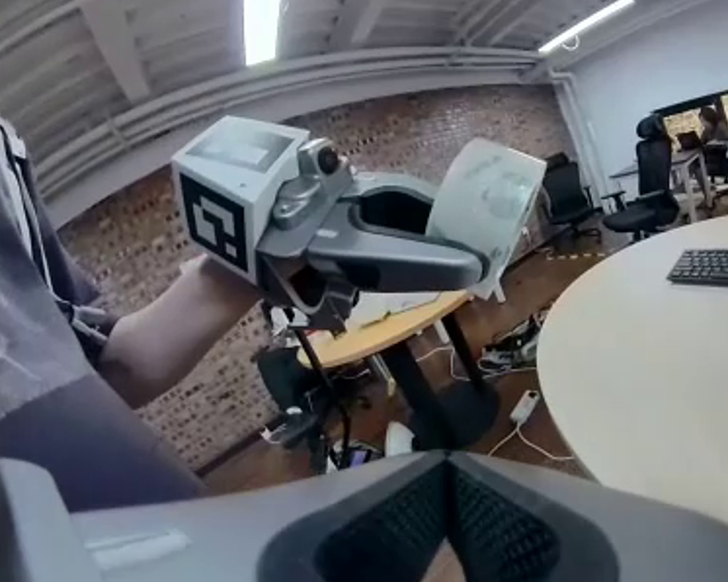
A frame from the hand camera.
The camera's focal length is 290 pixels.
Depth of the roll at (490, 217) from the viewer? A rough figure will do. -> approx. 15 cm
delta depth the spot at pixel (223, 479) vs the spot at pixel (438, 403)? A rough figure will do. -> approx. 90 cm
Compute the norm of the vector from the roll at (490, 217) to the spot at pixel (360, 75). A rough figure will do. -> approx. 288 cm
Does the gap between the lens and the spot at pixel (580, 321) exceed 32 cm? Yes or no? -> yes
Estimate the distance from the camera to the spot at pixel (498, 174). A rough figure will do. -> approx. 15 cm
